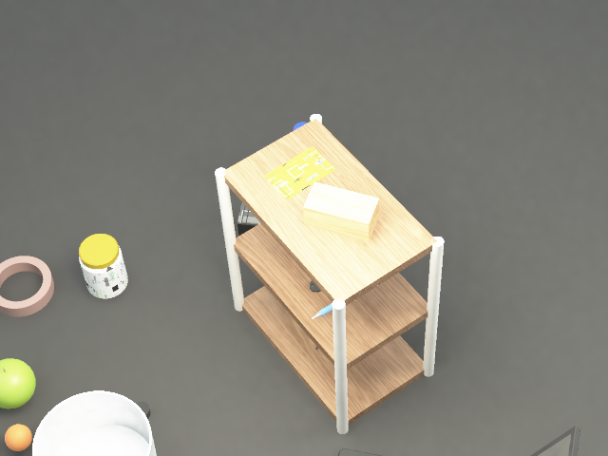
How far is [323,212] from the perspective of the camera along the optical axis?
5.762 ft

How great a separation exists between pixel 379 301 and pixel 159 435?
39.5 centimetres

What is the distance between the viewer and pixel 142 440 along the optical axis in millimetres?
1987

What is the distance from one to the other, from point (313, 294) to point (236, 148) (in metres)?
0.486

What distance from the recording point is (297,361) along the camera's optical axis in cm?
204.5

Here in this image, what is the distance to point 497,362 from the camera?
2048 mm

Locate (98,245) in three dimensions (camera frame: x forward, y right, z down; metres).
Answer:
(2.090, -0.323, 0.028)

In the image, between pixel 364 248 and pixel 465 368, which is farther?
pixel 465 368

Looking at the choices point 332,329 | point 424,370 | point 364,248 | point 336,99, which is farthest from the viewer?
point 336,99

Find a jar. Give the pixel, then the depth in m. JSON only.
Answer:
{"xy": [103, 266], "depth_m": 2.074}

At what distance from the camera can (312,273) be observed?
1.746m

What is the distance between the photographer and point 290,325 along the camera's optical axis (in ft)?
6.838

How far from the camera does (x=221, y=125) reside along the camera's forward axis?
2358 millimetres

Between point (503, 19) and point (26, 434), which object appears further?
point (503, 19)

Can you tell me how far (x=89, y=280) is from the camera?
2108 mm

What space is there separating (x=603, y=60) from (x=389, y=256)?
2.821 ft

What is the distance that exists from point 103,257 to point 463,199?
612mm

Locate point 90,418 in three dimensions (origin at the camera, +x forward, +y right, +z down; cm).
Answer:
(198.6, -31.9, 28.5)
